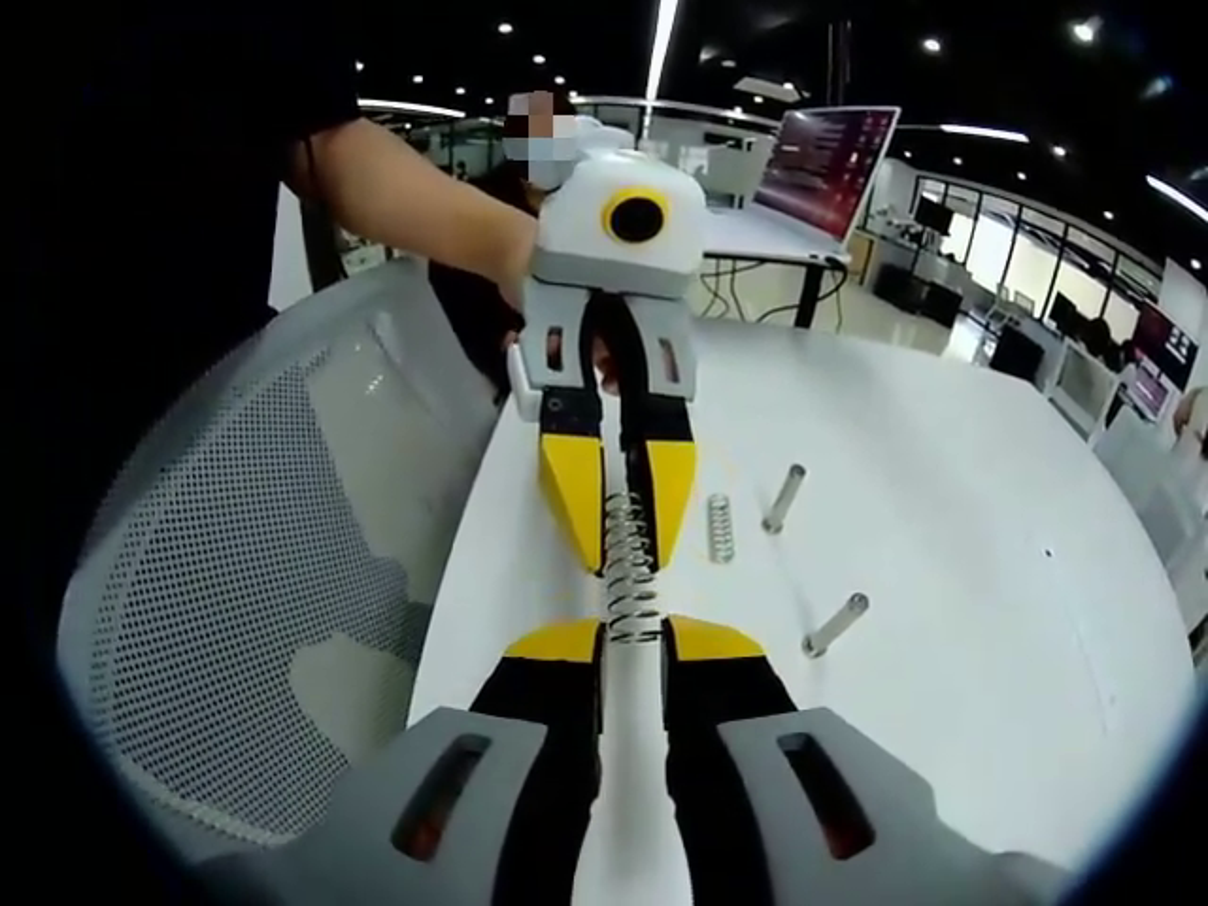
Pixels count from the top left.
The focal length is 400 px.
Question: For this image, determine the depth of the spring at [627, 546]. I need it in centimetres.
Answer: ~13.2 centimeters

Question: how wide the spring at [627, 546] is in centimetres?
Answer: ~1.6 centimeters

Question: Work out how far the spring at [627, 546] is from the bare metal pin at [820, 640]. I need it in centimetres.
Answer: ~15.2 centimeters

